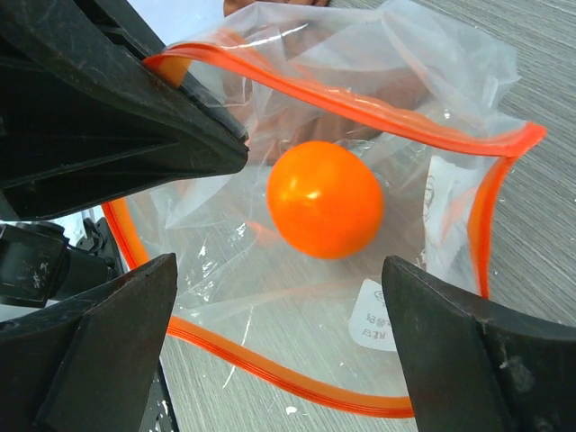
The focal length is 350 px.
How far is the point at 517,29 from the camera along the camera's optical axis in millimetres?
296

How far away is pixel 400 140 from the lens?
1.041ft

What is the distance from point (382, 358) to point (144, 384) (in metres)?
0.195

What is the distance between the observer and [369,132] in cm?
33.4

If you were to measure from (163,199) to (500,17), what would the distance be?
398mm

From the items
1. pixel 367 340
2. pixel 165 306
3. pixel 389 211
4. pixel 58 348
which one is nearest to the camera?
pixel 58 348

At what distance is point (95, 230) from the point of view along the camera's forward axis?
50.4 cm

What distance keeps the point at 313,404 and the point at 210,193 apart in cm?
24.4

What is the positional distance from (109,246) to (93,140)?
0.419m

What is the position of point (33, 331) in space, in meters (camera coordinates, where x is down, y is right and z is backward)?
(0.022, -0.049, -0.069)

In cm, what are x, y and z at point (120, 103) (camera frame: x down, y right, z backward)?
(-2.8, -3.9, -8.4)

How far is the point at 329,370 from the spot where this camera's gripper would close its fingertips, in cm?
17.0

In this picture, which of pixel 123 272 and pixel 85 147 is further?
pixel 123 272

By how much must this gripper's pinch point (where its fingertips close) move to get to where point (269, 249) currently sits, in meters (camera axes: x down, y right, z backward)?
(0.011, -0.011, -0.201)

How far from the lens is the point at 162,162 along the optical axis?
4.89 inches

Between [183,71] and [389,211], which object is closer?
[183,71]

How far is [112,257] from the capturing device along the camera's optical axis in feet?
1.529

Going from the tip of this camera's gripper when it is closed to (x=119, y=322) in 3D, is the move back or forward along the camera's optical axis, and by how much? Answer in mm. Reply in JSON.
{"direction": "back", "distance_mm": 52}

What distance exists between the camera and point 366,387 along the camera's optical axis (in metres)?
0.261

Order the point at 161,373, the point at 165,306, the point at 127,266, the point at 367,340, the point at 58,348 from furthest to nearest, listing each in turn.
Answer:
the point at 127,266
the point at 161,373
the point at 367,340
the point at 165,306
the point at 58,348

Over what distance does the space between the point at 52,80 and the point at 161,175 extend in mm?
52

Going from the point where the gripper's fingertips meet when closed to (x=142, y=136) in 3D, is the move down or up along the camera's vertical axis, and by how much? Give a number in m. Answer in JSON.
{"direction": "up", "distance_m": 0.043}

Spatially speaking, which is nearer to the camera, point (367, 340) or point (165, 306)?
point (165, 306)

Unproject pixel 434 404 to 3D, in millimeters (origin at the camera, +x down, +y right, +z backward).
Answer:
(52, 43, -99)

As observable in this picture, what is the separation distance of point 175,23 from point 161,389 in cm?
52.9

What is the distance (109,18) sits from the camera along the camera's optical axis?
0.088 m

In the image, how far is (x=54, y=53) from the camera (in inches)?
2.49
